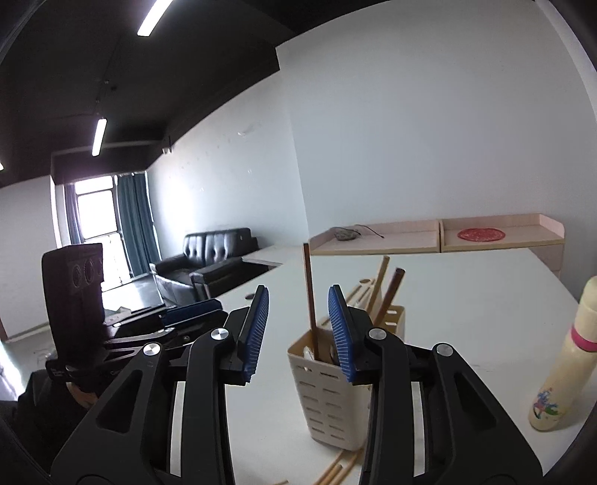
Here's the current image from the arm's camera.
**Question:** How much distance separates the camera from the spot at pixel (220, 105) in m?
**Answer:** 2.77 m, roughly.

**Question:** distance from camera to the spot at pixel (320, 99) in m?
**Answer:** I'd estimate 1.68 m.

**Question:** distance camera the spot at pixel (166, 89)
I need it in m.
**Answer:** Around 2.49 m.

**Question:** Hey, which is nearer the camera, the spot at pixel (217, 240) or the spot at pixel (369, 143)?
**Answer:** The spot at pixel (369, 143), it seems.

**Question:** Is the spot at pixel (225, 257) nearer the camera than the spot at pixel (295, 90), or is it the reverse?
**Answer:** The spot at pixel (295, 90), I think.

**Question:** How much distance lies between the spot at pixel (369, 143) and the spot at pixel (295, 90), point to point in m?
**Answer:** 0.87 m

